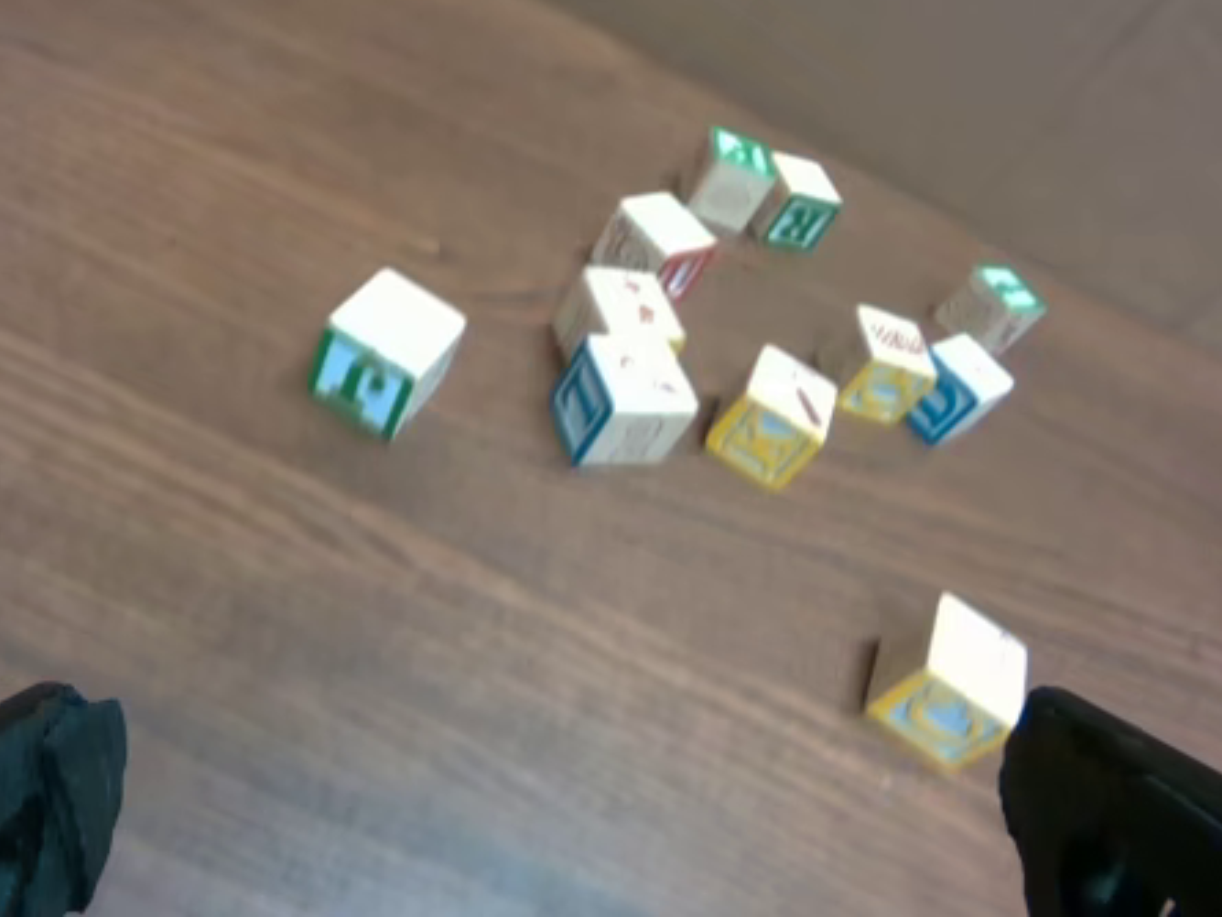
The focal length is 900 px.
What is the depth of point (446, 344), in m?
0.25
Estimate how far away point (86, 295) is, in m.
0.25
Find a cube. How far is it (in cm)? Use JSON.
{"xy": [391, 339], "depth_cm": 24.1}
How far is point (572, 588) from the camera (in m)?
0.25
